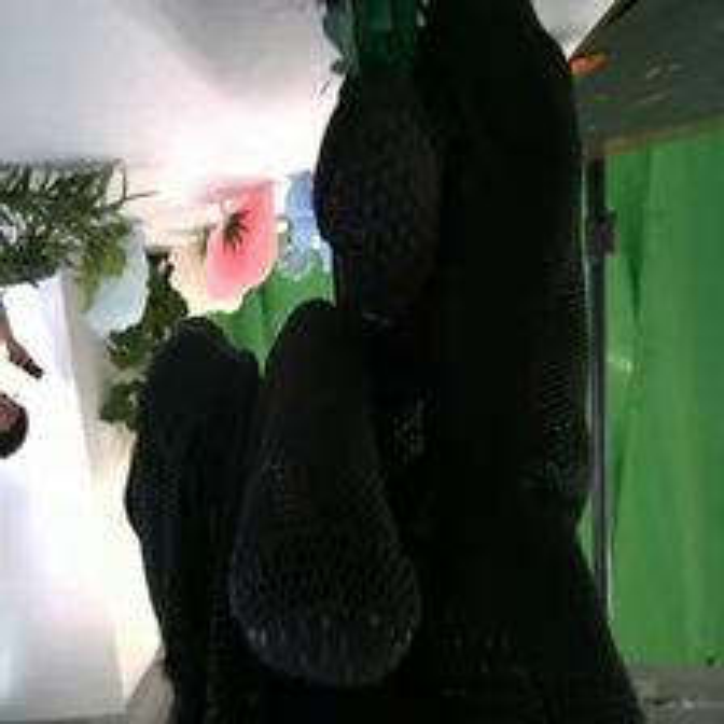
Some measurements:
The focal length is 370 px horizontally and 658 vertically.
The distance from the camera to the surface at (40, 551) is 2.51 meters.
The range from the camera to the surface at (677, 631) is 1.38 meters.
The z-distance from the camera to the surface at (46, 408) is 2.43 meters.
When the surface at (686, 580) and the surface at (66, 318) are compared by camera distance, the farther is the surface at (66, 318).
